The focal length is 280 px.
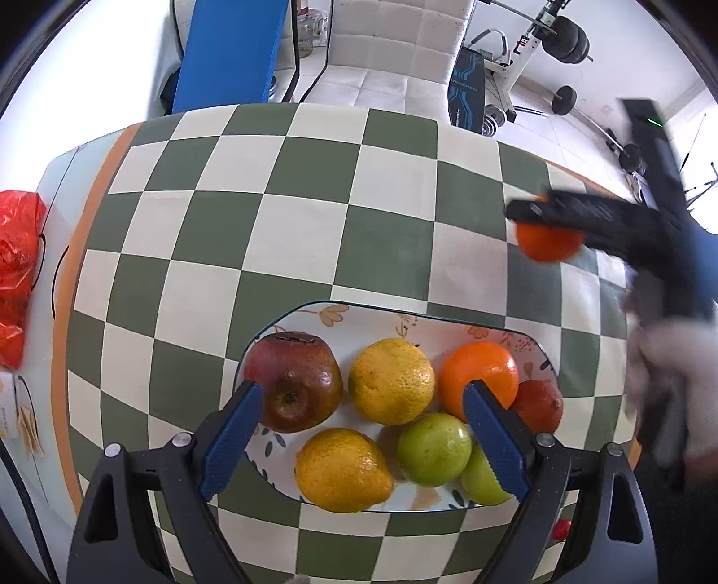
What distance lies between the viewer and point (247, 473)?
18.8 centimetres

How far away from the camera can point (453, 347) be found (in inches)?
8.00

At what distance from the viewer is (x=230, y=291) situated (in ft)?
0.689

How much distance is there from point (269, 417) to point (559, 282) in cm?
29.6

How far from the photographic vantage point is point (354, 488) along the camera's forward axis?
134 mm

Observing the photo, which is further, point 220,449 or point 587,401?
point 587,401

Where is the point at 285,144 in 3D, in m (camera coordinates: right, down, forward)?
(-0.076, -0.161, 0.235)

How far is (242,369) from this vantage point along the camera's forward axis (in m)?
0.175

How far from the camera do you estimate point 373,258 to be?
224 millimetres

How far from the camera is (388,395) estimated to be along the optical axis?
153 mm

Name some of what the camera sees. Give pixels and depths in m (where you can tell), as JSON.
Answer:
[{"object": "dark red apple", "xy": [294, 382], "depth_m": 0.141}, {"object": "floral plate", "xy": [310, 315], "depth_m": 0.190}, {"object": "checked table", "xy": [314, 211], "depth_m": 0.226}, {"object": "lemon", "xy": [343, 470], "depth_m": 0.137}, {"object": "yellow citrus", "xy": [391, 381], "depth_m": 0.154}, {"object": "red bag", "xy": [18, 252]}]

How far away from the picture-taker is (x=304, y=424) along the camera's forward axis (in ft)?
0.481

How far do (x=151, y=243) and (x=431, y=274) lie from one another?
27.0 centimetres

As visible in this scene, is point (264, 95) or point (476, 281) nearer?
point (476, 281)

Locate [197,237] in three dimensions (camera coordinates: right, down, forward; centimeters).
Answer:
(-14.9, -6.1, 21.4)

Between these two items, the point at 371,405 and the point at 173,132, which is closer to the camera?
the point at 371,405

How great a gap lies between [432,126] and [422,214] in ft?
0.398

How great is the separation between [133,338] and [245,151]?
0.215 m
